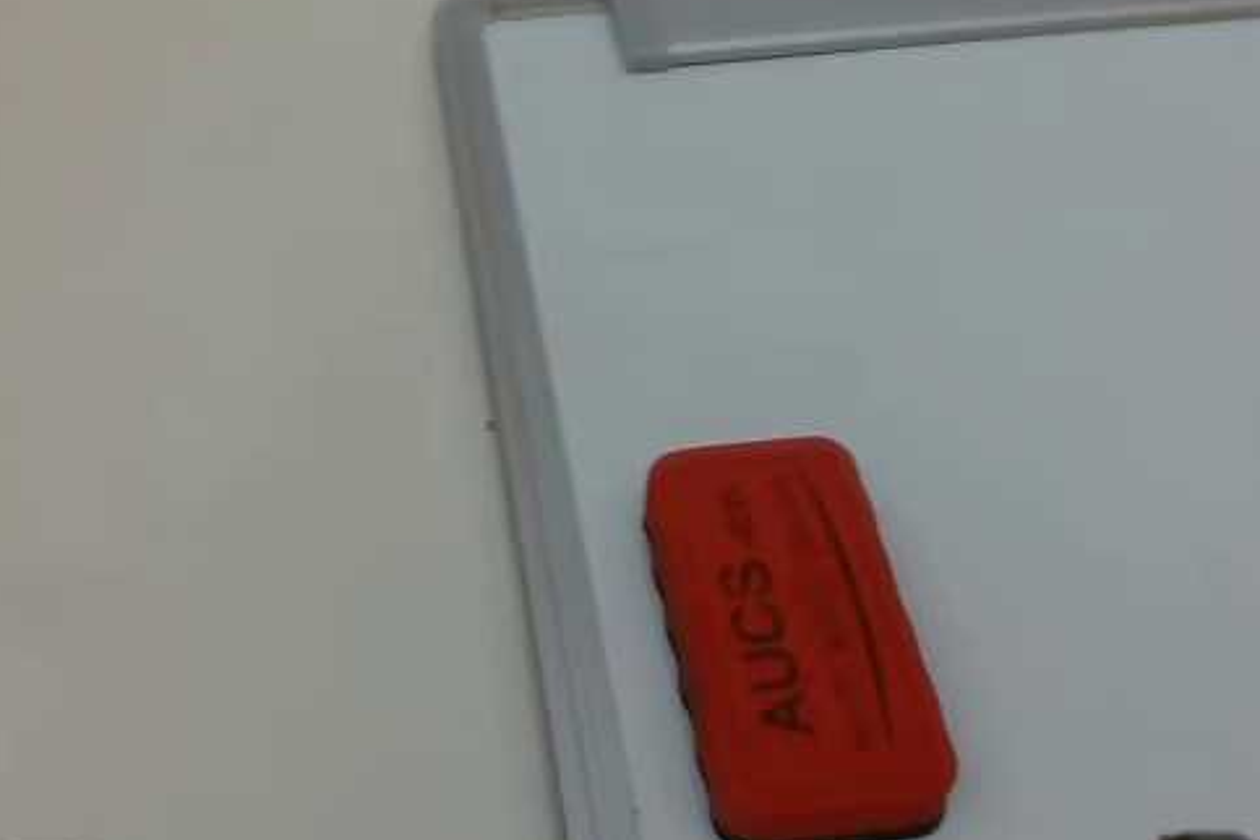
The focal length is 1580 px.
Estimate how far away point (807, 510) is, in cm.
42.2
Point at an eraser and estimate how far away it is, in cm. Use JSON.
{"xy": [799, 648], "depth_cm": 39.7}
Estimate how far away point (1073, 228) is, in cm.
52.4
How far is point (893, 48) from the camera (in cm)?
57.8
